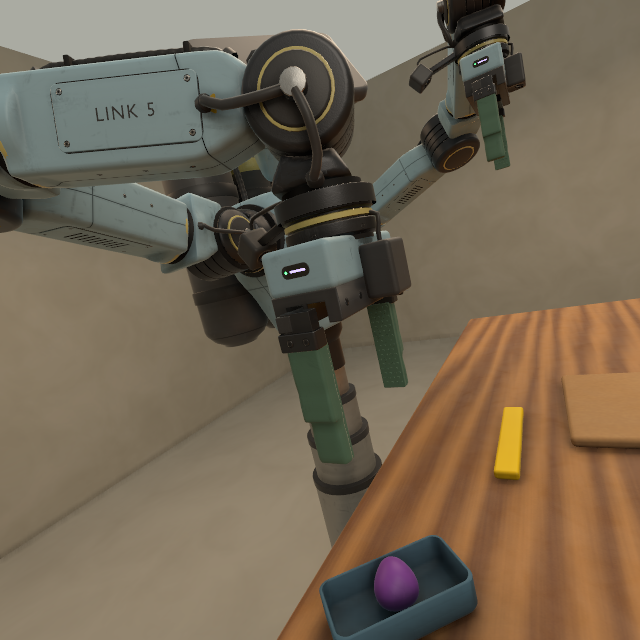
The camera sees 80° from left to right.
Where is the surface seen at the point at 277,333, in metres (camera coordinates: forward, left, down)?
(4.251, 0.471, 0.150)

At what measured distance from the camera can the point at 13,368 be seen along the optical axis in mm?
2151

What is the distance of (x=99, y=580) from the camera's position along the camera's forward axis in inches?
65.19

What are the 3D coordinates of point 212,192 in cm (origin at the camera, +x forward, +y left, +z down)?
(74.0, 20.8, -24.6)

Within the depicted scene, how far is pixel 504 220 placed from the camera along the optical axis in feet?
11.98

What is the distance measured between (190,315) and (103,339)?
771 mm

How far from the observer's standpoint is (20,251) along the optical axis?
2.25m

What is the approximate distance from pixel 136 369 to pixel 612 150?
13.614 feet

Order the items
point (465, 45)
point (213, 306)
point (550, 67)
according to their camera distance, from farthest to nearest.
point (550, 67) > point (213, 306) > point (465, 45)

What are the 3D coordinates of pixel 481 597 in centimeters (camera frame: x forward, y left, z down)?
(31.9, -13.4, 23.1)

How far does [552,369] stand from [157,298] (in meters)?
2.86

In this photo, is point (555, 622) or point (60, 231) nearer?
point (555, 622)

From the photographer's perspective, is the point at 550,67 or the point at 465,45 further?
the point at 550,67

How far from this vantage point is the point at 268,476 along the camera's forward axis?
7.153 feet

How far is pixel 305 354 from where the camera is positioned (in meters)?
0.22

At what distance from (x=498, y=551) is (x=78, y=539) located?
237.3cm

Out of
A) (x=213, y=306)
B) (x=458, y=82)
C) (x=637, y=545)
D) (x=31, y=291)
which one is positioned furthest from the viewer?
(x=31, y=291)

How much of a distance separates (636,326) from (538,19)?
359.8 cm

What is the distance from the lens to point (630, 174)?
10.302ft

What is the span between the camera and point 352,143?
13.667 feet

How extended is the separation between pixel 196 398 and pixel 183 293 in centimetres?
88.6

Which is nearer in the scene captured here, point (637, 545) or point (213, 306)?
point (637, 545)

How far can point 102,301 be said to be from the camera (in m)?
2.63
